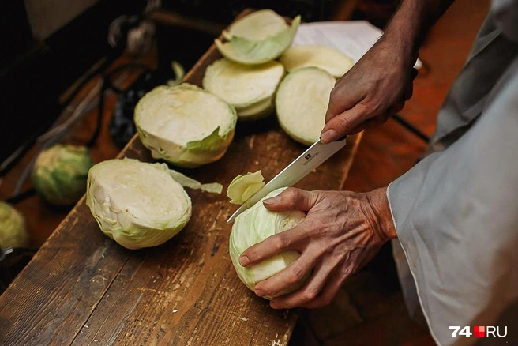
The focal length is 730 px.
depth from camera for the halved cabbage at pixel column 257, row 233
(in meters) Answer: roughly 0.866 m
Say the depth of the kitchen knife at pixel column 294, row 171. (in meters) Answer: roughly 0.944 m
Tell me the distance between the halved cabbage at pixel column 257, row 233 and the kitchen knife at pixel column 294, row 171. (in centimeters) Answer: roughly 11.7 cm
